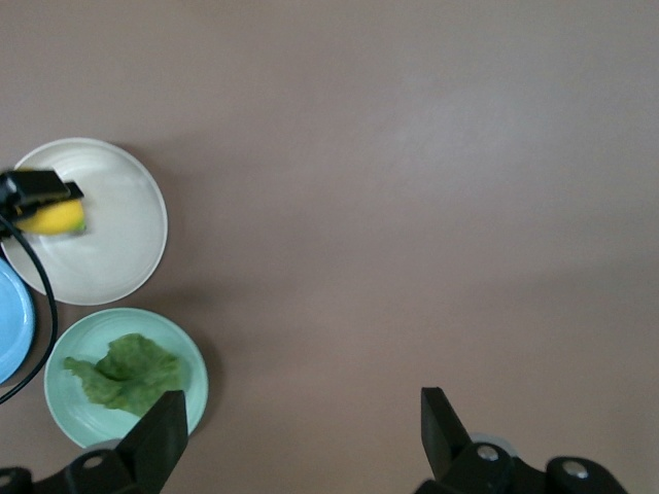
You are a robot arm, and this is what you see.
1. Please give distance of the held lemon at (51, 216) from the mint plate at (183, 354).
Best guess: 21.7 cm.
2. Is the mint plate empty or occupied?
Occupied
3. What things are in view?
Three plates, a lettuce leaf, a yellow lemon, a black cable and black gripper parts
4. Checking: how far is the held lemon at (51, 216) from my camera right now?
Roughly 43.4 cm.
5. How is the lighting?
The lighting is soft and somewhat dim, with a faint glare on the surface at the upper right.
